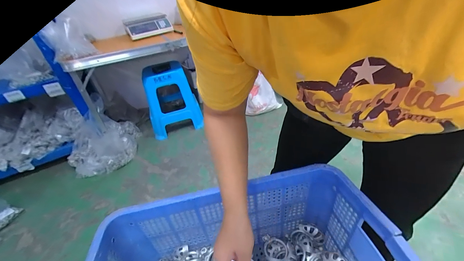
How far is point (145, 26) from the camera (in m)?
1.248
